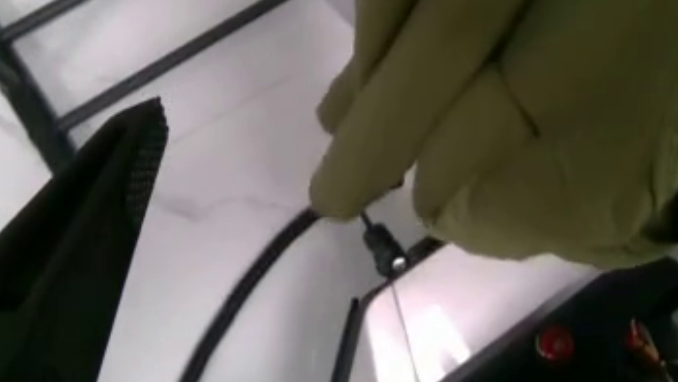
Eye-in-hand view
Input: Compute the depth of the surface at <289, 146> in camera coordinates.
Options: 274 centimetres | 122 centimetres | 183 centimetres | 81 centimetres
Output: 81 centimetres
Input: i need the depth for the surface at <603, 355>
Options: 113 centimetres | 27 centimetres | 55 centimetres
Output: 55 centimetres
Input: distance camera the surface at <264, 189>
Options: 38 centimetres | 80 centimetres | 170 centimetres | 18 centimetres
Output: 80 centimetres
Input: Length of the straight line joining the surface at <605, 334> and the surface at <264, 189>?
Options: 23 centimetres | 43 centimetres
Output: 43 centimetres
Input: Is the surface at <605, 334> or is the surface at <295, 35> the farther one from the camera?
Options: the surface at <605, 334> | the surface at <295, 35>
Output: the surface at <295, 35>
